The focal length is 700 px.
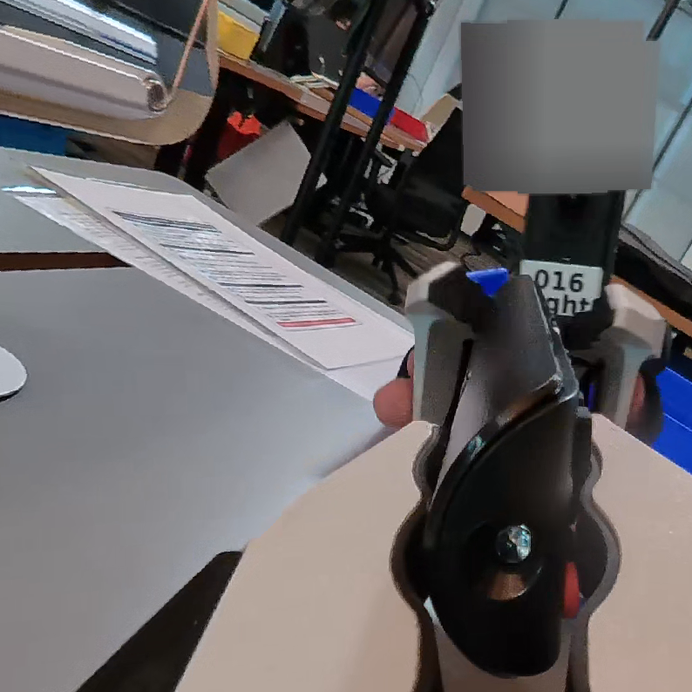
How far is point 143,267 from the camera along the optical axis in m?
0.554

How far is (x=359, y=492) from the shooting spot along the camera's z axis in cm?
10.4

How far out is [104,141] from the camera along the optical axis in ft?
13.341

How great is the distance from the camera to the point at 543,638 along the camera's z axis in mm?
92

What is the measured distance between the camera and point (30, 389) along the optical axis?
354 mm
